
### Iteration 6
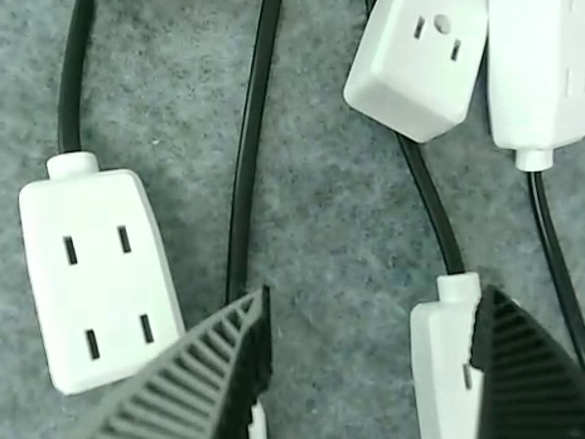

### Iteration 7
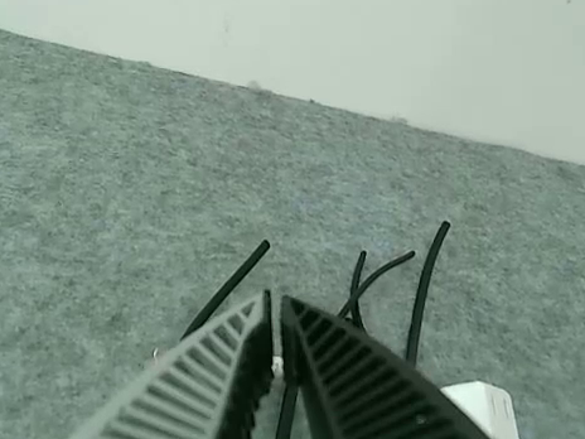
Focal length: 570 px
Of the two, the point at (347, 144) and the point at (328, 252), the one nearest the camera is the point at (328, 252).
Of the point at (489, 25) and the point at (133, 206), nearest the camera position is the point at (133, 206).
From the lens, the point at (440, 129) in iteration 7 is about 48.8 cm away.
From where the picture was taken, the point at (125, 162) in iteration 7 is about 33.0 cm away.
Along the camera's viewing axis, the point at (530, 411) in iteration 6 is 8.1 cm out.
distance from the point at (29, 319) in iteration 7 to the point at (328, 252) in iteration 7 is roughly 15.4 cm
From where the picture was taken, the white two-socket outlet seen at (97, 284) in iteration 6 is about 13.5 cm away.
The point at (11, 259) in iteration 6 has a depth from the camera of 15.7 cm.
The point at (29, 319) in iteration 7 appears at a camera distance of 23.9 cm.
